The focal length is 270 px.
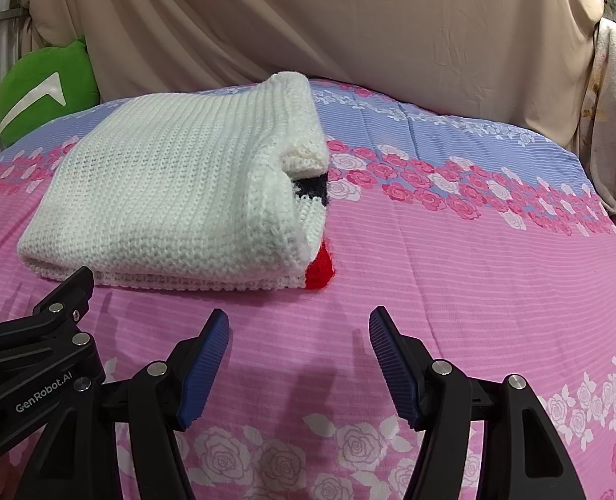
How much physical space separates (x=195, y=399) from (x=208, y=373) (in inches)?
0.67

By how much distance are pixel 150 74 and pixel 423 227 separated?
0.639 m

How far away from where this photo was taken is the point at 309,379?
0.402 ft

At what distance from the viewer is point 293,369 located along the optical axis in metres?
0.126

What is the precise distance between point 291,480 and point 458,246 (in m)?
0.197

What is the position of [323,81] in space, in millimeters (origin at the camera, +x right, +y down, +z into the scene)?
(32, -330, 466)

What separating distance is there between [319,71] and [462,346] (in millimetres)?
521

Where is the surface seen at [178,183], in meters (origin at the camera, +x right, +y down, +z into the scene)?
(-0.075, -0.039, 0.144)

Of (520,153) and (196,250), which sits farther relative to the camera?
(520,153)

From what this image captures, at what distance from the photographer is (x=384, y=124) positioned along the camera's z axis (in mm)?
360

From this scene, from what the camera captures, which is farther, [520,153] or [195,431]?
[520,153]

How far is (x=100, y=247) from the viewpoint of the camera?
0.390 ft

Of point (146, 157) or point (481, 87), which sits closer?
point (146, 157)

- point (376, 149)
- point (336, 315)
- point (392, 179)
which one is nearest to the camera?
point (336, 315)

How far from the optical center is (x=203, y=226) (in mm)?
124

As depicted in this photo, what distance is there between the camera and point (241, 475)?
0.282ft

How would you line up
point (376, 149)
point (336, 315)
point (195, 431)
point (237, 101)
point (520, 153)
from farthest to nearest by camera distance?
point (520, 153) → point (376, 149) → point (237, 101) → point (336, 315) → point (195, 431)

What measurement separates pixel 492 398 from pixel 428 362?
27 millimetres

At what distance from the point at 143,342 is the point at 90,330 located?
4.0 centimetres

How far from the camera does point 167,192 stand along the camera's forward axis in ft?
0.458

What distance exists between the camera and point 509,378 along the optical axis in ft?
0.209

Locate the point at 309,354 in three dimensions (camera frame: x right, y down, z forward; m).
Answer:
(0.001, 0.053, 0.132)

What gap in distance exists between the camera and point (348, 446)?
100 millimetres
